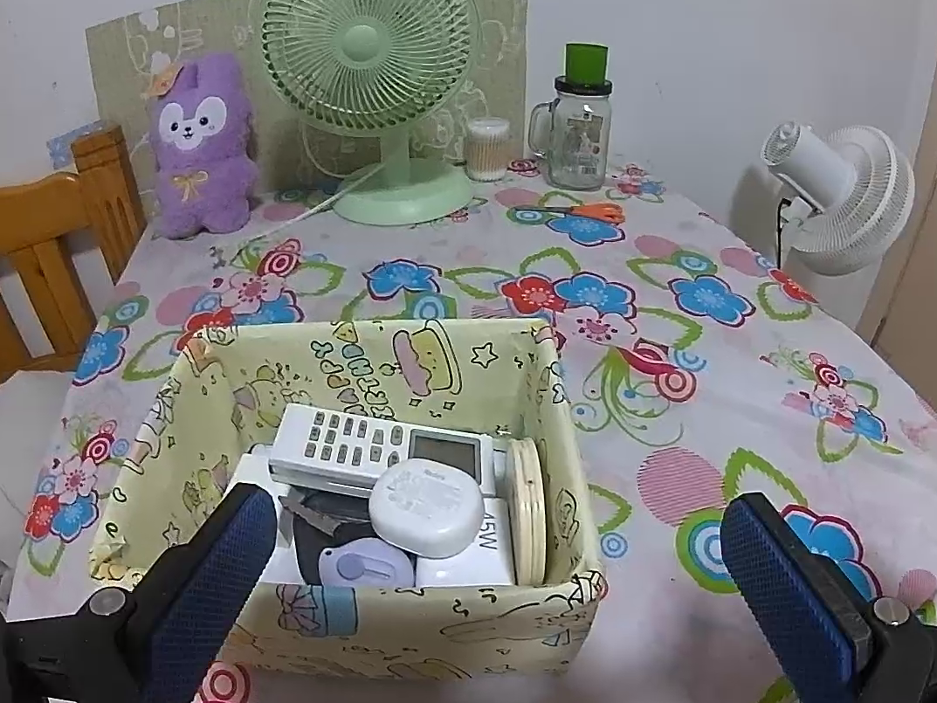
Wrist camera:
Input: Would pulling the green cup toward the green desk fan mean dragging it to the left in the image?
A. yes
B. no
Output: A. yes
Input: Drawing a vertical divider line midway between the white remote control and the purple plush toy, which side of it is the white remote control on, left or right?
A. right
B. left
Output: A. right
Input: If both were the same real size, which would look smaller in the photo: the green desk fan or the white remote control?
A. the green desk fan
B. the white remote control
Output: A. the green desk fan
Input: From the camera's view, to catch the green cup before it topples sideways into the white remote control, put the support on its right or left side?
A. left
B. right
Output: A. left
